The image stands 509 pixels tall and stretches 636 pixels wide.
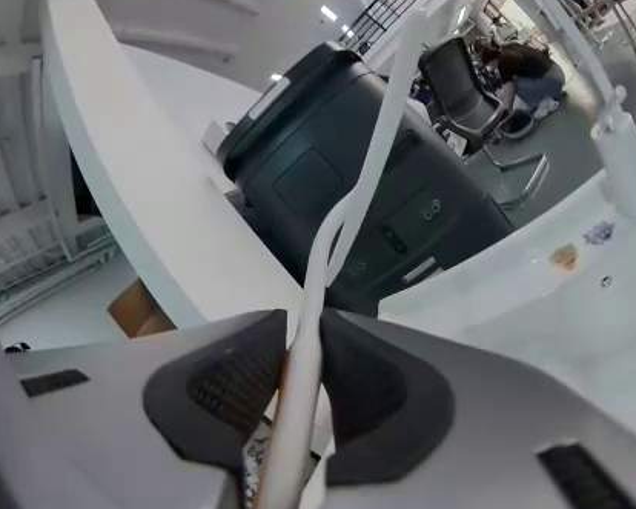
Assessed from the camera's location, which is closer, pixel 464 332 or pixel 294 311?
pixel 464 332

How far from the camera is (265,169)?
0.57 meters

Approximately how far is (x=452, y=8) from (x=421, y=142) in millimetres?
6136

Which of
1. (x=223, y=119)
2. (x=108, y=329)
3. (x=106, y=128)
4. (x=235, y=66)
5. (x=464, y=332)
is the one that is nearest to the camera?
(x=464, y=332)

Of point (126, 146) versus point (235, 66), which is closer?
point (126, 146)

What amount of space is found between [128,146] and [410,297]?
2.274ft

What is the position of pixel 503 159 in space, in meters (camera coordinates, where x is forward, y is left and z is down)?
(1.539, -1.571, -0.707)

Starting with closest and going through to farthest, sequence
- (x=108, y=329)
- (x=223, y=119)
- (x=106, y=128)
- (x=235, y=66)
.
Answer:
(x=106, y=128) < (x=223, y=119) < (x=108, y=329) < (x=235, y=66)

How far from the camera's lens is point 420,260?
0.57 m

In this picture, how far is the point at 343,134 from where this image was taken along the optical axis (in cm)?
50.3

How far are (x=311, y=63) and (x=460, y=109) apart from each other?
110.9 cm

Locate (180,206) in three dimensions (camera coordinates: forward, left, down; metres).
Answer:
(0.468, 0.311, -0.096)

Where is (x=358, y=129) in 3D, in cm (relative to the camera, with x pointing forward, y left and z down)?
(49.5, -10.1, -29.3)

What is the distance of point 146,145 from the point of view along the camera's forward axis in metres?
0.45

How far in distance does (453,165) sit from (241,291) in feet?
1.93

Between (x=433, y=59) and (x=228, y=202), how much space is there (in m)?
1.25

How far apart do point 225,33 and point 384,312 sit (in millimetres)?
6197

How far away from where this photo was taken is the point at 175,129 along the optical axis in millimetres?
525

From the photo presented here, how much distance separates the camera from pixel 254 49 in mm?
4294

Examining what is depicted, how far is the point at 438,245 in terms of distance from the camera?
54.9 centimetres

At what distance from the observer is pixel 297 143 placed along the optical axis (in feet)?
1.74

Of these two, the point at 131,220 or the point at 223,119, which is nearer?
the point at 131,220

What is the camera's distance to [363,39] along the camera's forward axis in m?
3.90
